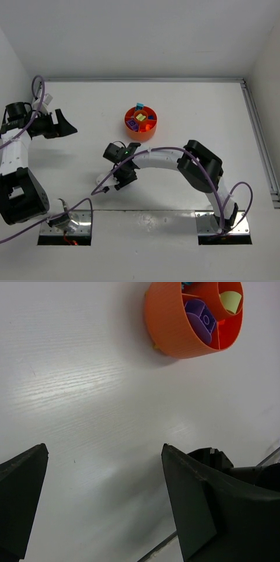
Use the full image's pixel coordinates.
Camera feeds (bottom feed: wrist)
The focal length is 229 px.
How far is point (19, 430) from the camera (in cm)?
28.2
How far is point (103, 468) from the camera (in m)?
0.346
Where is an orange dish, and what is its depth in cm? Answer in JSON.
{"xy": [170, 323], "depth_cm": 32.3}
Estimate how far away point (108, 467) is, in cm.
35.1
